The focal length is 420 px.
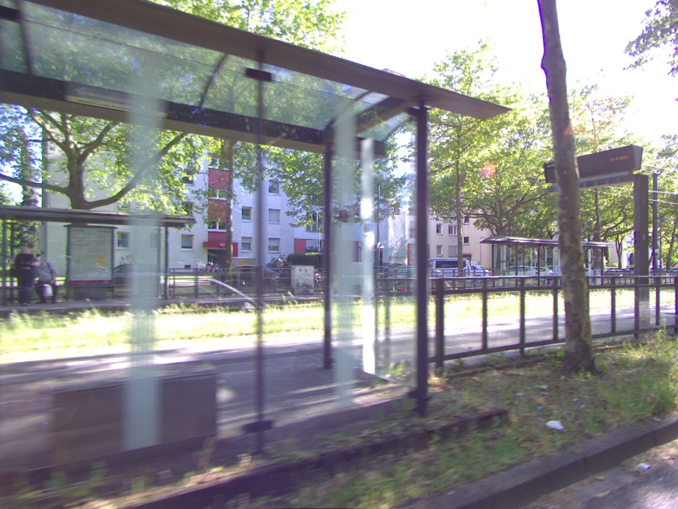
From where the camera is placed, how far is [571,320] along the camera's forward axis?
4.86 meters

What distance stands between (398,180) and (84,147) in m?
16.3

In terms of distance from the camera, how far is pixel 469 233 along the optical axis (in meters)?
58.8

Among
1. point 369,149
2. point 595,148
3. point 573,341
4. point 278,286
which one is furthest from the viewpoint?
point 278,286

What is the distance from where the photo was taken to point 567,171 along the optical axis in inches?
192

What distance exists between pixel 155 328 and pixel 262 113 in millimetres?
6405

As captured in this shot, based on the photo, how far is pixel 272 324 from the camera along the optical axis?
8.63 meters

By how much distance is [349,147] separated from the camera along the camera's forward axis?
9.67ft

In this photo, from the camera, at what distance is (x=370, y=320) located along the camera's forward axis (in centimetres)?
389

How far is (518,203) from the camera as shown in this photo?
37939mm

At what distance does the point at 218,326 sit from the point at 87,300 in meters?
4.66

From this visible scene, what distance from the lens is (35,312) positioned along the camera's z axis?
931 centimetres

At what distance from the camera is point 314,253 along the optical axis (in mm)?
37936

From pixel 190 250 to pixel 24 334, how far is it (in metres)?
30.0

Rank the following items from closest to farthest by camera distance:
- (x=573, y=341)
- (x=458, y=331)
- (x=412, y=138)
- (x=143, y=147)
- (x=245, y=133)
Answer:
(x=143, y=147) → (x=245, y=133) → (x=412, y=138) → (x=573, y=341) → (x=458, y=331)

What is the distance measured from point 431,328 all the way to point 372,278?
96 cm

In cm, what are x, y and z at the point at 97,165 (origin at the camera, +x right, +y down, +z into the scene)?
(-1540, -543, 2582)

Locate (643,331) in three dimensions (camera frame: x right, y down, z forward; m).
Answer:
(4.80, 1.17, 6.85)

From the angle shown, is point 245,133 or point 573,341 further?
point 573,341

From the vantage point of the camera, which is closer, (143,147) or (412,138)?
(143,147)

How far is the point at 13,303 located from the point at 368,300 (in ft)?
32.5

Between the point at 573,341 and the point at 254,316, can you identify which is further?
the point at 254,316

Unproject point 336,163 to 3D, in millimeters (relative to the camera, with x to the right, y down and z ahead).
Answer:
(-21, -603, 2877)
